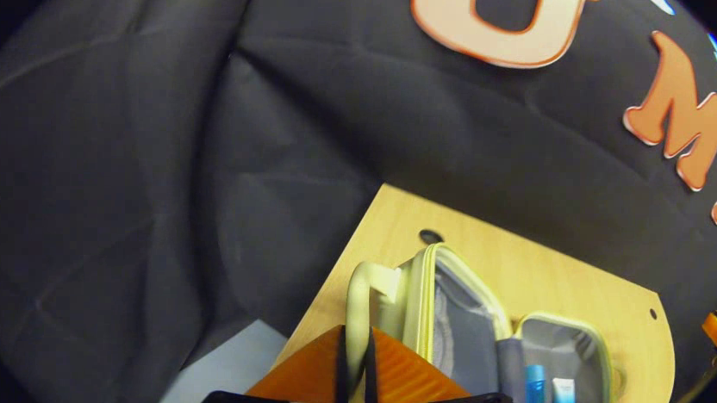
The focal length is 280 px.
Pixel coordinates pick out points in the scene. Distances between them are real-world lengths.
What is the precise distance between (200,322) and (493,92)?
1.067 metres

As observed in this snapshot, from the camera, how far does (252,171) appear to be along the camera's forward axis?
0.666 metres

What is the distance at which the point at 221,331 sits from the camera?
0.798 metres

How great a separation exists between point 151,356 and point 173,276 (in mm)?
334

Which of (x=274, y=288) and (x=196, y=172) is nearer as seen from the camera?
(x=196, y=172)

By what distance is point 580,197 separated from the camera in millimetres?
506

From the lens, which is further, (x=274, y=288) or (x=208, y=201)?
(x=274, y=288)

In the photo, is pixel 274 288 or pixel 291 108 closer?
pixel 291 108

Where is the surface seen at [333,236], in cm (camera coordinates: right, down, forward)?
(-7.0, 11.3, 77.7)

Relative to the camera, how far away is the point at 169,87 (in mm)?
388

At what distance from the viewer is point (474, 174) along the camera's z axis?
0.596 meters

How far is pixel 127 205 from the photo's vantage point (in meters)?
0.399

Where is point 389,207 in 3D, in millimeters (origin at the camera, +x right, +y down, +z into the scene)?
(73, 15, 652)

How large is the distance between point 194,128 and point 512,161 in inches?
27.18

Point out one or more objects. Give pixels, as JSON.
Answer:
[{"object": "open suitcase", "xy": [471, 327]}, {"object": "lid handle", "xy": [359, 293]}]

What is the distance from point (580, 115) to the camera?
0.396 m

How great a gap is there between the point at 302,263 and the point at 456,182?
504 mm

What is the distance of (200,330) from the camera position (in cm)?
71.4
